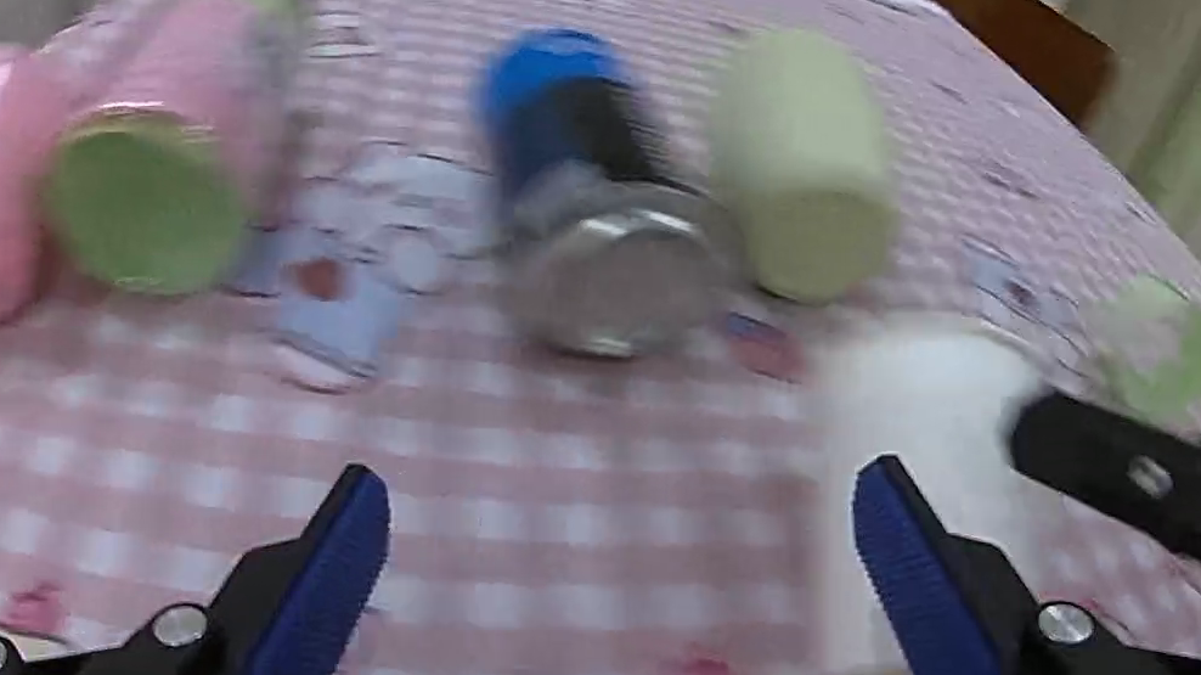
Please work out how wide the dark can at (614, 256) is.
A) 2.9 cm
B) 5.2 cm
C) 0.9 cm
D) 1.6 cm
B
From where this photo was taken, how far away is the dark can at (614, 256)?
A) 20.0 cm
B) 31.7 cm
A
